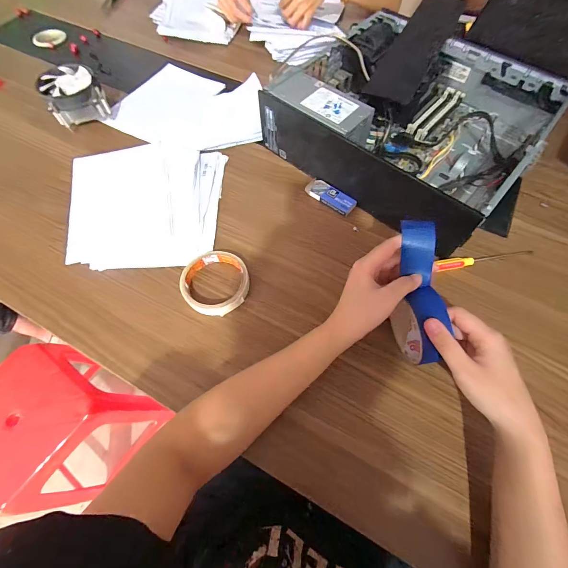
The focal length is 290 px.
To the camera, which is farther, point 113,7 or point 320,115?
point 113,7

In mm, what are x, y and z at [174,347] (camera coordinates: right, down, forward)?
(-138, 80, 371)

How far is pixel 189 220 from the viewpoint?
44.3cm

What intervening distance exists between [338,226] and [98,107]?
48.5 centimetres

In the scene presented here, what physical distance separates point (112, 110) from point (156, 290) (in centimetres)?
41.5

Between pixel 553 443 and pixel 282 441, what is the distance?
0.304 metres

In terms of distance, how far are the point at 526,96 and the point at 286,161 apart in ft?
1.407

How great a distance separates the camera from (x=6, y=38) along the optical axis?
2.389 ft

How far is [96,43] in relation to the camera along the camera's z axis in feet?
2.287

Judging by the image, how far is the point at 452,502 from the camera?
29.4 cm

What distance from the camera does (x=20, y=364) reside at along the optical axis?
2.283 feet

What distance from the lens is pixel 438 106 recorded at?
21.35 inches

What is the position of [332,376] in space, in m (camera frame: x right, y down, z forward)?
(0.060, 0.113, 0.355)

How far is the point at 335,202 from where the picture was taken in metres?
0.456

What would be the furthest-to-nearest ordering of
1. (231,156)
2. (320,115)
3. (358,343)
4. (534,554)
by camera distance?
(231,156) > (320,115) > (358,343) > (534,554)

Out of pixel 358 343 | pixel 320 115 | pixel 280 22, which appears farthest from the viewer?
pixel 280 22

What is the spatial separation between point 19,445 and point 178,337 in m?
0.534

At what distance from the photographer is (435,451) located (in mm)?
315

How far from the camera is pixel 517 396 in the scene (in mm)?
247

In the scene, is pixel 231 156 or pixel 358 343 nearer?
pixel 358 343

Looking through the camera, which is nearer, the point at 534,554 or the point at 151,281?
the point at 534,554

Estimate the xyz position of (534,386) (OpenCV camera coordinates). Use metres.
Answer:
(0.301, 0.123, 0.343)
